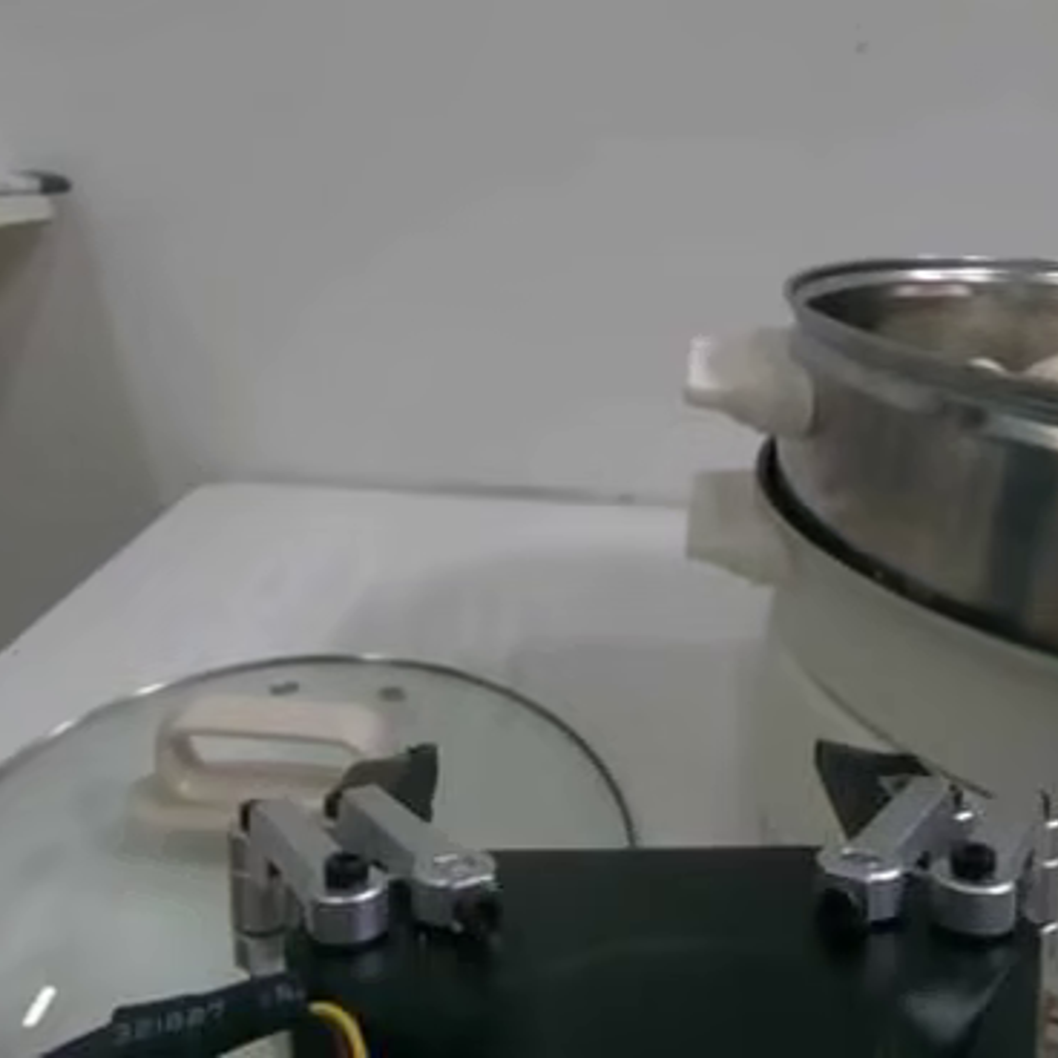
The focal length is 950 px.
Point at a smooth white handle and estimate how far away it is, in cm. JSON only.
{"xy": [748, 380], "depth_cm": 33.0}
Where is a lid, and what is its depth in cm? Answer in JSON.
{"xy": [50, 901], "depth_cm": 35.3}
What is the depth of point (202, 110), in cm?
64.0
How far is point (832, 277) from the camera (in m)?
0.403
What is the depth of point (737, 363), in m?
0.344
